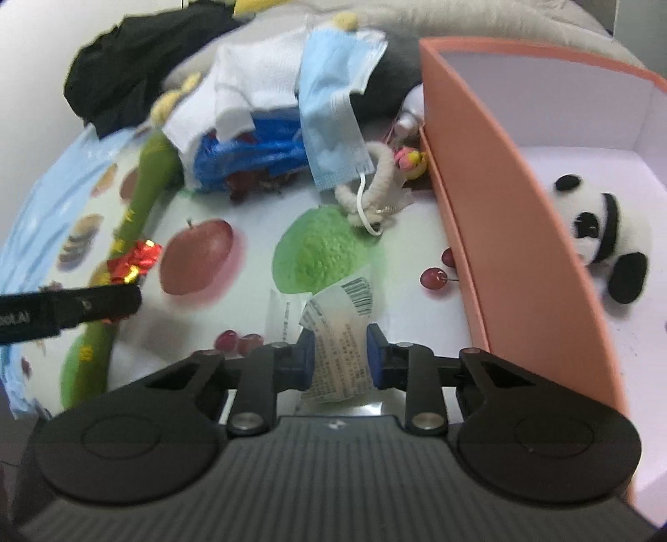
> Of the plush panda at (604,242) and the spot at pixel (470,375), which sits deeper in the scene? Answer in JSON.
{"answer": "plush panda at (604,242)"}
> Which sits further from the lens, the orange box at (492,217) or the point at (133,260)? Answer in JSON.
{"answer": "point at (133,260)"}
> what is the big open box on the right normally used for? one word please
storage
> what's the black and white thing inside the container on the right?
a toy panda
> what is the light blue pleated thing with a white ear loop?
it's a disposable face mask.
